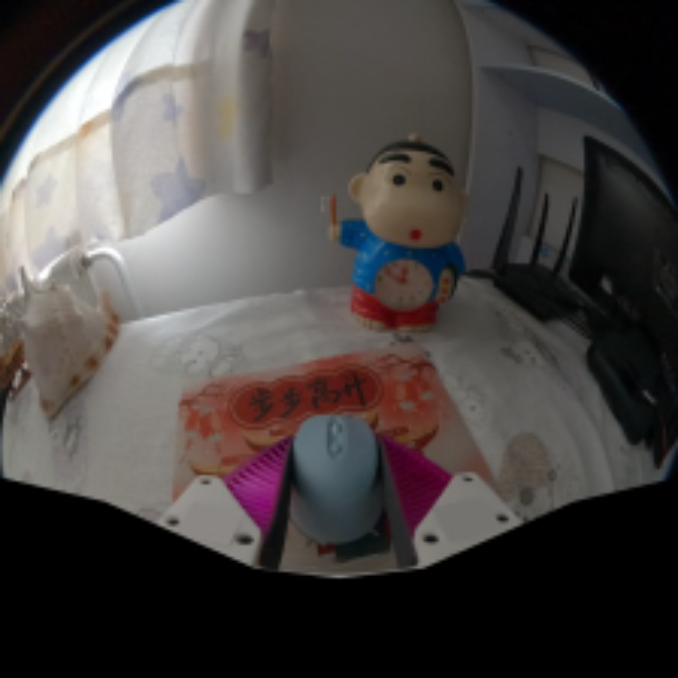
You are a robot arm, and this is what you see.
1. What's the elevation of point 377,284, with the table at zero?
Its height is 60mm.
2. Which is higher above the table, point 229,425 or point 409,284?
It's point 409,284.
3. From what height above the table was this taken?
The camera is at 201mm.
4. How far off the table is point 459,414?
Its height is 0mm.
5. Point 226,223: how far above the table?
It's 52mm up.
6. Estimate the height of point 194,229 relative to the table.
Its height is 54mm.
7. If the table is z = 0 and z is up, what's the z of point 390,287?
Its height is 59mm.
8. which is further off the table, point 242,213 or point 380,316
It's point 242,213.
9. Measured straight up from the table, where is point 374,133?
It's 236mm up.
